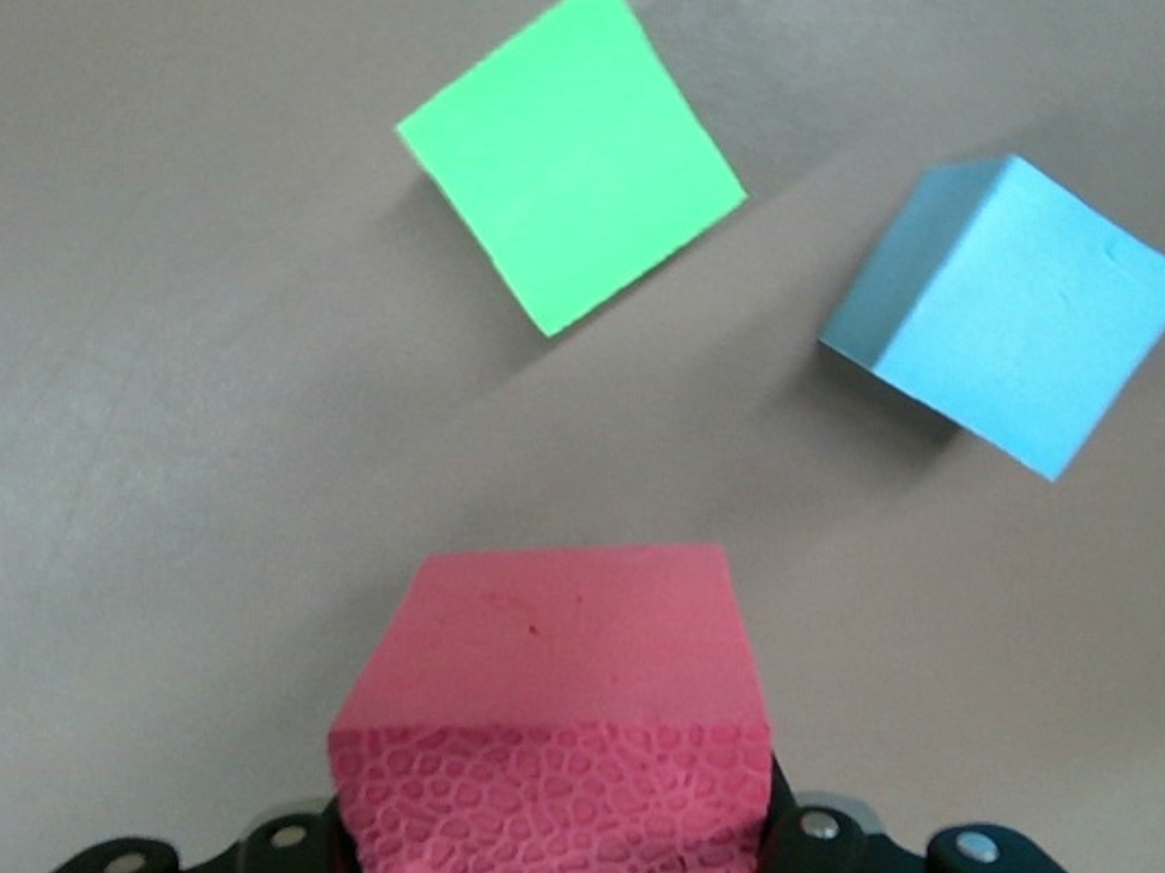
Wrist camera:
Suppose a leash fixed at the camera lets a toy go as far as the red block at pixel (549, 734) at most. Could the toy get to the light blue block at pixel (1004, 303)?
No.
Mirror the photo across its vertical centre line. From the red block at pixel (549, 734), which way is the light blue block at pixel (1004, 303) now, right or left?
Left.
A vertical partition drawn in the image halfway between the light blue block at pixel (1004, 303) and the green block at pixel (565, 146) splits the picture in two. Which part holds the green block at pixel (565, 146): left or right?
Left.
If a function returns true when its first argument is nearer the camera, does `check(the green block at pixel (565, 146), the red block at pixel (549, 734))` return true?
No.
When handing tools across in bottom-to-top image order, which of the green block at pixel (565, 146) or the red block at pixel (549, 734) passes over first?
The red block.
